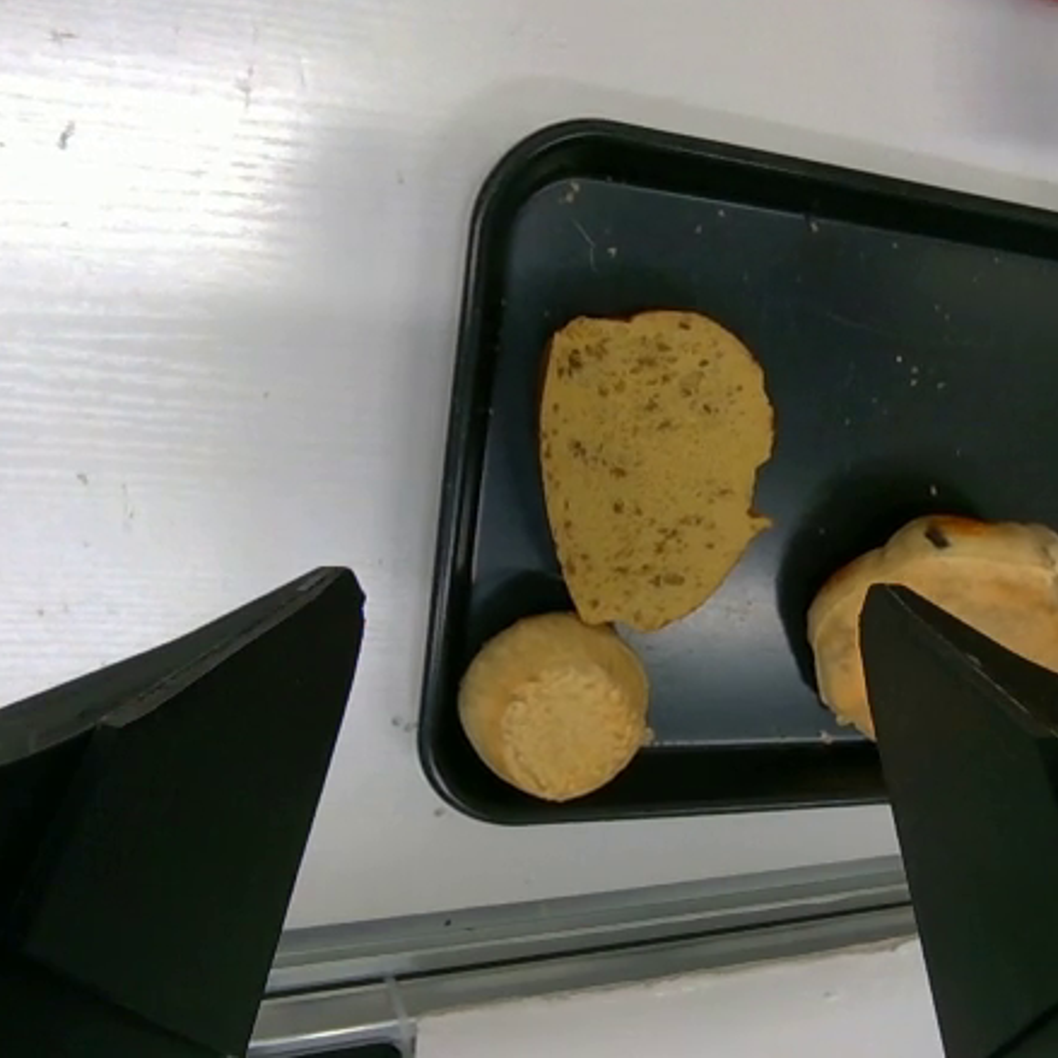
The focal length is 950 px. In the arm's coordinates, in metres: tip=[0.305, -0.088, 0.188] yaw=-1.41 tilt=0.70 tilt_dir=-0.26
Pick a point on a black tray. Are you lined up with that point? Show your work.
Black tray: at (972, 357)
Where the gripper would land if it went straight down: (462, 419)
Gap right in the picture ≈ 0.200 m
Gap up in the picture ≈ 0.010 m
Picture right, in the arm's axes = (cos(yaw), sin(yaw)) = (cos(-1.41), sin(-1.41)) = (0.160, -0.987)
Picture up, in the arm's axes = (-sin(yaw), cos(yaw)) = (0.987, 0.160)
Move = gap right × picture right + gap up × picture up = 0.200 × (0.160, -0.987) + 0.010 × (0.987, 0.160) = (0.042, -0.196) m
New position = tip + move = (0.305, -0.088) + (0.042, -0.196) = (0.347, -0.284) m
Length of the move = √(0.042² + (-0.196)²) = 0.200 m
Lined up (within 0.02 m)? 0.200 ≥ 0.02, so no
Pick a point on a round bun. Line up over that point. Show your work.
Round bun: at (555, 690)
Where the gripper would land if it went straight down: (462, 419)
Gap right in the picture ≈ 0.025 m
Gap up in the picture ≈ -0.090 m
Picture right, in the arm's axes = (cos(yaw), sin(yaw)) = (cos(-1.41), sin(-1.41)) = (0.160, -0.987)
Picture up, in the arm's axes = (-sin(yaw), cos(yaw)) = (0.987, 0.160)
Move = gap right × picture right + gap up × picture up = 0.025 × (0.160, -0.987) + (-0.090) × (0.987, 0.160) = (-0.085, -0.039) m
New position = tip + move = (0.305, -0.088) + (-0.085, -0.039) = (0.220, -0.127) m
Length of the move = √((-0.085)² + (-0.039)²) = 0.094 m
Lined up before the move (within 0.02 m)? 0.094 ≥ 0.02, so no
